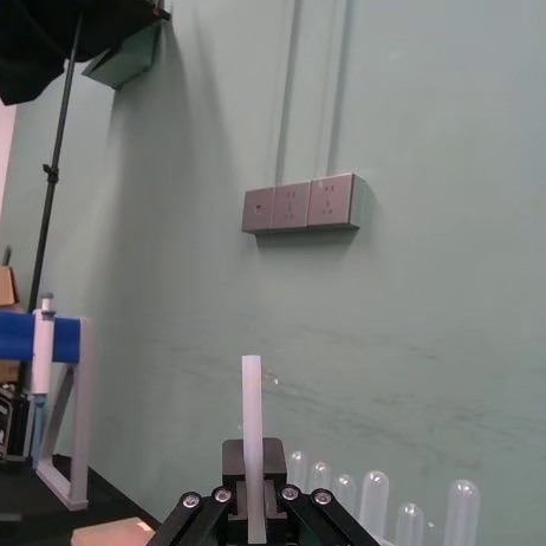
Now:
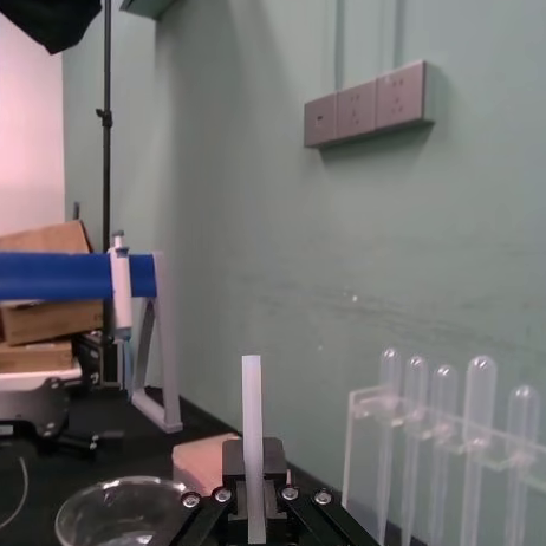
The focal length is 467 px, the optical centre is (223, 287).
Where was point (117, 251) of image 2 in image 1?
[43, 313]
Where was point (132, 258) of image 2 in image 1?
[59, 321]
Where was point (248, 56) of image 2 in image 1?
[199, 139]
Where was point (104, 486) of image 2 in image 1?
out of view
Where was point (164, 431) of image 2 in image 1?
[67, 509]
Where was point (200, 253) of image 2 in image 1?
[129, 317]
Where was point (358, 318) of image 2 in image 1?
[277, 401]
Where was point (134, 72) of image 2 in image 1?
[87, 133]
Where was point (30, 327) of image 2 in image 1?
out of view
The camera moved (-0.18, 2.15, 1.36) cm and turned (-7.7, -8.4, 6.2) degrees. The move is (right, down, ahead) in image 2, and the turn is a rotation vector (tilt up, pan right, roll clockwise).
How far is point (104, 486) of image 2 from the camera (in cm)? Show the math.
Match in image 1: out of view, so can't triangulate
Depth by eye ≈ 32.8 cm
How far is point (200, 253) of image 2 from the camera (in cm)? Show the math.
Match in image 1: (129, 317)
Lens distortion: small
With the camera's turn undone = (129, 317) rotated by (7.7, 8.4, -6.2) degrees = (199, 260)
Disparity in y = 260 - 253 = 7 px, too small to triangulate
Depth by eye ≈ 134.9 cm
